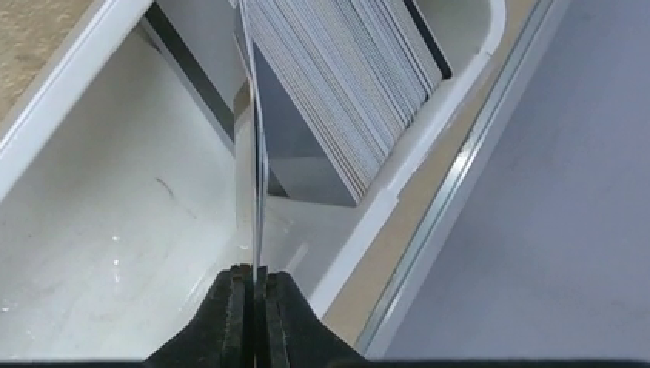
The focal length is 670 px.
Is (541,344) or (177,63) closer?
(177,63)

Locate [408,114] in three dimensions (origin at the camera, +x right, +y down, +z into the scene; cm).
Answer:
(2.4, -2.1, 19.8)

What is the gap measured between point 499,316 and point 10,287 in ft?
0.663

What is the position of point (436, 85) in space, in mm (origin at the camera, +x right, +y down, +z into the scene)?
(33, -30, 202)

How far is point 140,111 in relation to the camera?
21.0 cm

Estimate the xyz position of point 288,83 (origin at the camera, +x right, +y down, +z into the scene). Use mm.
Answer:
(-10, -26, 174)

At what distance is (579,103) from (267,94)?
0.194 meters

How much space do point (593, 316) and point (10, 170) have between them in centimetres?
22.5

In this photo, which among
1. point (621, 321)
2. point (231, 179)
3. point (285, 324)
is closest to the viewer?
point (285, 324)

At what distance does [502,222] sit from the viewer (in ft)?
1.057

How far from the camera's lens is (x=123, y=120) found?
0.208 m

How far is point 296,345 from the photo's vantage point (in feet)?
0.321

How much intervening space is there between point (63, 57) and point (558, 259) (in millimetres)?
227

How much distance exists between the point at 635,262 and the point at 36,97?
0.752 ft

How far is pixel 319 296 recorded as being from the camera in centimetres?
18.8

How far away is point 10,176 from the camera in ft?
0.462

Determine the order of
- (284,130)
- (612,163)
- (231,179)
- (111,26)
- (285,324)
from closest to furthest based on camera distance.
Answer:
(285,324) → (111,26) → (284,130) → (231,179) → (612,163)

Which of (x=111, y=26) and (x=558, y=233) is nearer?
(x=111, y=26)

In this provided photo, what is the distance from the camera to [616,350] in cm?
26.2

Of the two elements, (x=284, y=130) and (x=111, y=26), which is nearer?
(x=111, y=26)

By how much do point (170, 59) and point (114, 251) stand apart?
6.5 centimetres

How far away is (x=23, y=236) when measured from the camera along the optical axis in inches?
7.87

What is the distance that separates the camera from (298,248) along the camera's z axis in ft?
0.665
